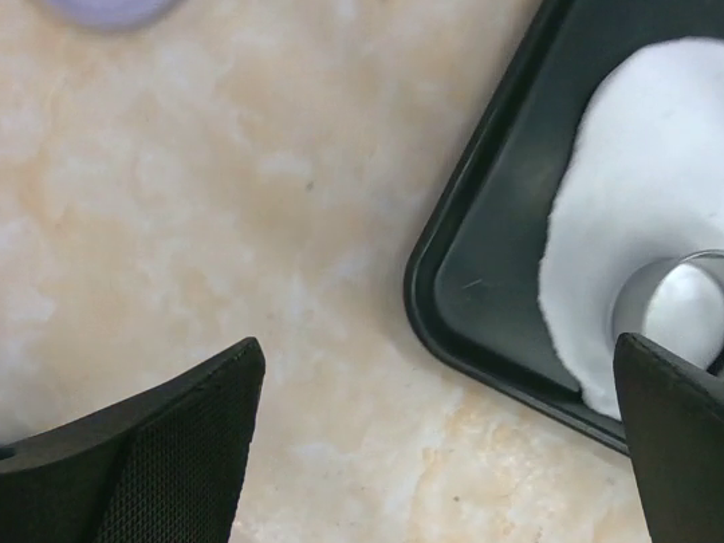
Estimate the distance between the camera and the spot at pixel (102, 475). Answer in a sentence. From where the picture was taken, the spot at pixel (102, 475) is about 81 mm away.
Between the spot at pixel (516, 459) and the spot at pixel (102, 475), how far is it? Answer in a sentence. In the real scene, the spot at pixel (102, 475) and the spot at pixel (516, 459) are separated by 230 mm, point to point.
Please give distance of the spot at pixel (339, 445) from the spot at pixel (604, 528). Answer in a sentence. The spot at pixel (604, 528) lies at a distance from the spot at pixel (339, 445) of about 136 mm.
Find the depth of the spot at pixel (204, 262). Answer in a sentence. The spot at pixel (204, 262) lies at roughly 281 mm from the camera.
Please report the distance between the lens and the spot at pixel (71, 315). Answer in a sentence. Looking through the camera, the spot at pixel (71, 315) is about 281 mm away.
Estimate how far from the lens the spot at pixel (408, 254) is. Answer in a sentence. The z-distance from the camera to the spot at pixel (408, 254) is 279 mm.
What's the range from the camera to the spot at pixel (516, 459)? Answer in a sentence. The distance between the lens and the spot at pixel (516, 459) is 273 mm.
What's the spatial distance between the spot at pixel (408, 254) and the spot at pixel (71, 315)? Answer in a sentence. Between the spot at pixel (408, 254) and the spot at pixel (71, 315), the distance is 155 mm.
